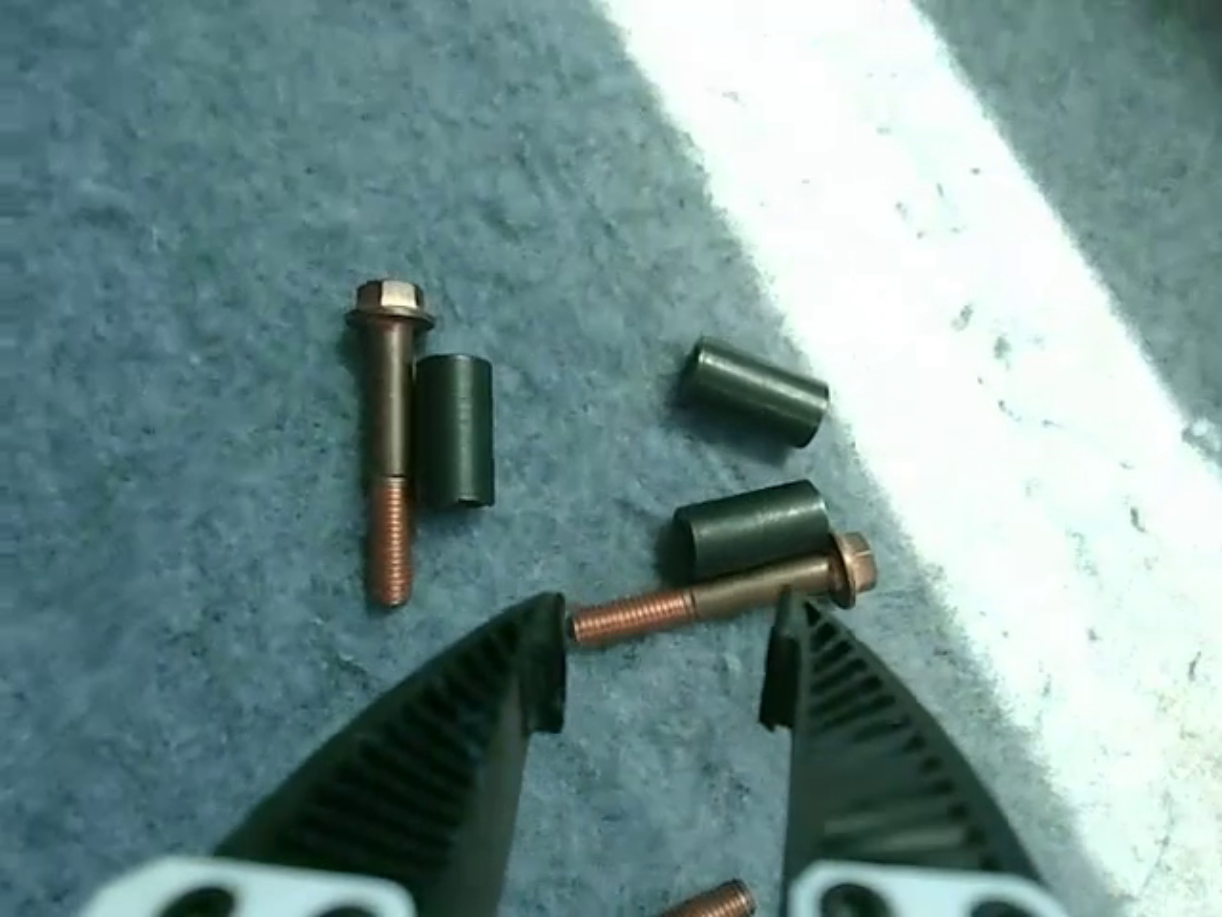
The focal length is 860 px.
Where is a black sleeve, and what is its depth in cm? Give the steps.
Pixel: (749, 530)
Edge pixels: (681, 546), (827, 514)
Size in pixels = √((827 - 681)² + (546 - 514)²) = 149 px
Real size ≈ 3.6 cm
Distance from the camera = focal length · real size / size in pixels = 860 · 3.6 / 149 = 20.8 cm
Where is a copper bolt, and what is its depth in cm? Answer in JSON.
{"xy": [716, 598], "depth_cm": 20.6}
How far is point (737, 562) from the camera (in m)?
0.21
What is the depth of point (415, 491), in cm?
20.4
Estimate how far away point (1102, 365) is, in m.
0.24
